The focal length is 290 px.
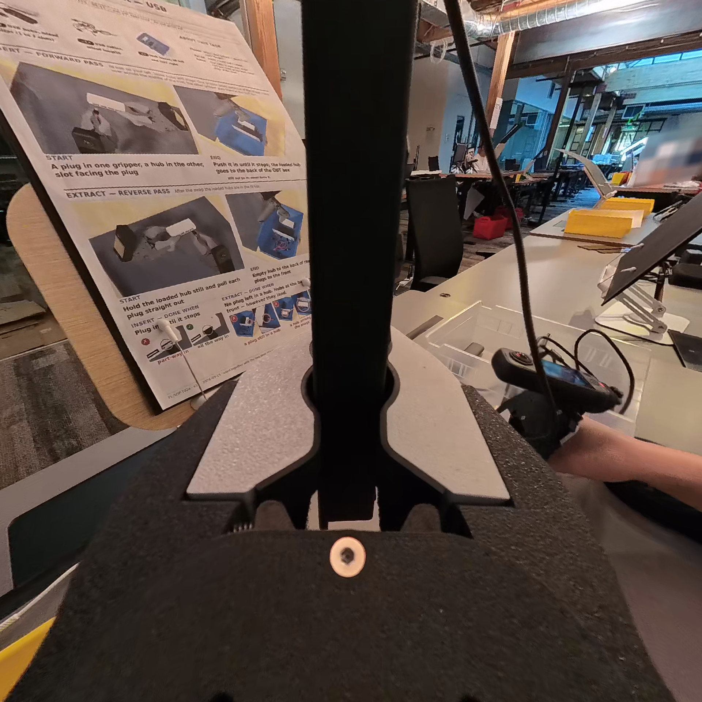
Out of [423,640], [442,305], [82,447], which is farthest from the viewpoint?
[82,447]

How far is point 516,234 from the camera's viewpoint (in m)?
0.25

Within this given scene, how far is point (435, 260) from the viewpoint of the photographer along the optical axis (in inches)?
57.46

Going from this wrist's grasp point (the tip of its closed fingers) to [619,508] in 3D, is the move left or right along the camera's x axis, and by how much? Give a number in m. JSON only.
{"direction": "right", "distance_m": 0.325}

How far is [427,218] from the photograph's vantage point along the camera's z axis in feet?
4.57

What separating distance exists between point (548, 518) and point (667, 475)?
37.1 centimetres

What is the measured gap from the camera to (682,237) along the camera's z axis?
58.3 centimetres

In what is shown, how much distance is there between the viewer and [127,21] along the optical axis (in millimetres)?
303

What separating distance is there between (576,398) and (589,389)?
0.051ft

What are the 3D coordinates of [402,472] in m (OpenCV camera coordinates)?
(0.012, 0.028, 0.068)

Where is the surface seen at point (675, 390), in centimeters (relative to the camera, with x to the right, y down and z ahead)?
(58.7, 7.1, 53.3)

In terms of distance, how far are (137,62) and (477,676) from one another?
0.48 m

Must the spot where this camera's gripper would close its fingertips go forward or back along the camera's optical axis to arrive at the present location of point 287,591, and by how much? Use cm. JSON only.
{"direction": "back", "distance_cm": 9.9}

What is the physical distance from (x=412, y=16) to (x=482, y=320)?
25.22 inches

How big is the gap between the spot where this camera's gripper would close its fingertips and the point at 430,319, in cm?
66.5

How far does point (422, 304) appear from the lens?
0.86m

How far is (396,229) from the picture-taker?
0.222ft

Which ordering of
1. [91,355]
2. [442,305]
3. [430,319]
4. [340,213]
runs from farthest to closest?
[442,305]
[430,319]
[91,355]
[340,213]

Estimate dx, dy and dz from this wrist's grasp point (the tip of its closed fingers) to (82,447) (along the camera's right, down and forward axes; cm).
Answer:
(-119.7, 43.9, 116.8)

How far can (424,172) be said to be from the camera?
3.13m

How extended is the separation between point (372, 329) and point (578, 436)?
357mm

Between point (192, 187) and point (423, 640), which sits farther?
point (192, 187)

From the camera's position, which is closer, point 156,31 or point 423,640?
point 423,640

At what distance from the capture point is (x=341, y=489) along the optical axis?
0.334 feet

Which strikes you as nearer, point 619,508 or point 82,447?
point 619,508

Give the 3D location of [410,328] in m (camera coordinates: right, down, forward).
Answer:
(0.150, -0.057, 0.737)

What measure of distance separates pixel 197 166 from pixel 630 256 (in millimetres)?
1107
